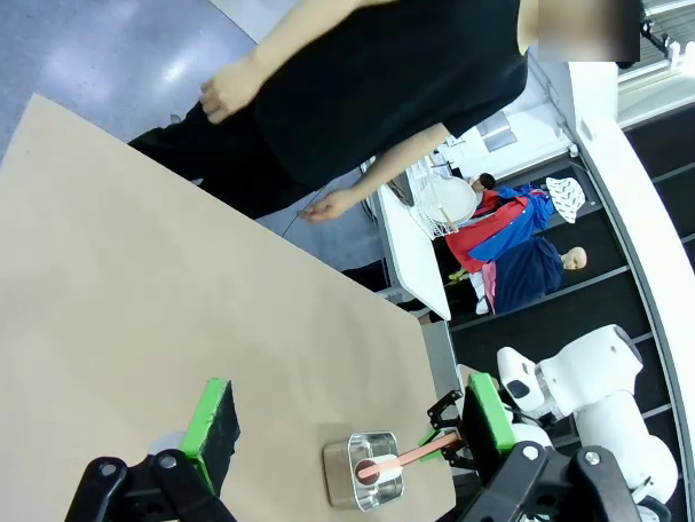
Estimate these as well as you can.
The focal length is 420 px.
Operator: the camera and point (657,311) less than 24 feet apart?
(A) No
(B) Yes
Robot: B
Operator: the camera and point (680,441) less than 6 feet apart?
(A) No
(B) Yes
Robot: A
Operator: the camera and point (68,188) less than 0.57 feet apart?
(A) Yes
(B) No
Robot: B
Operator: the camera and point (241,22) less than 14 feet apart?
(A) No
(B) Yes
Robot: B
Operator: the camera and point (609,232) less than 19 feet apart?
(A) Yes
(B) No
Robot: A
